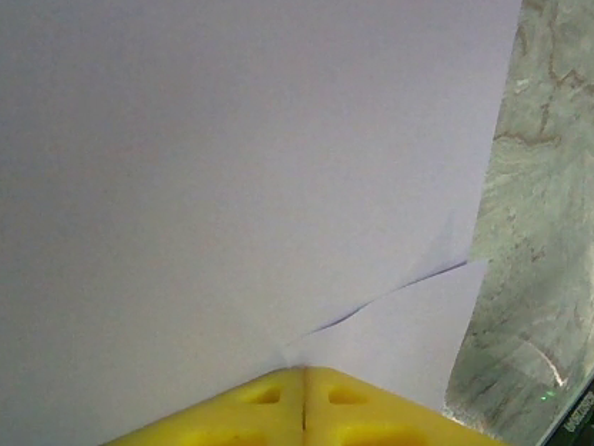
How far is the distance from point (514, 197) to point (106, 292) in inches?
4.34

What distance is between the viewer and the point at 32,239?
5.1 centimetres

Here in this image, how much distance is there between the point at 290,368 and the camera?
0.304 ft

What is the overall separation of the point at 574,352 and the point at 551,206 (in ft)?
0.49

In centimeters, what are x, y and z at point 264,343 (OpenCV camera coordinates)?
(-0.5, 1.8, 8.5)

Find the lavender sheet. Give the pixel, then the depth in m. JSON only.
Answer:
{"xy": [186, 132], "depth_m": 0.059}

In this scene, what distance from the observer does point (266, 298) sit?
0.08m

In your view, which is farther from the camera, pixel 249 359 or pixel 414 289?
pixel 414 289

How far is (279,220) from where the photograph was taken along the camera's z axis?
77mm

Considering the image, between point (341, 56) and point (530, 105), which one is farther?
point (530, 105)

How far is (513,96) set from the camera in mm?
117

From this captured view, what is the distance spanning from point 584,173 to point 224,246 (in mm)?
150

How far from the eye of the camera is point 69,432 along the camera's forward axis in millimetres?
64

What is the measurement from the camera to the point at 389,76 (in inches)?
3.24

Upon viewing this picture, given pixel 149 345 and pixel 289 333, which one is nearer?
pixel 149 345

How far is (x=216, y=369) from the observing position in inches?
3.11

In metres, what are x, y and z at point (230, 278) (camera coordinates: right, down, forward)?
(-0.009, 0.007, 0.074)

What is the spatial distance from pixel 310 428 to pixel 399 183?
0.143ft
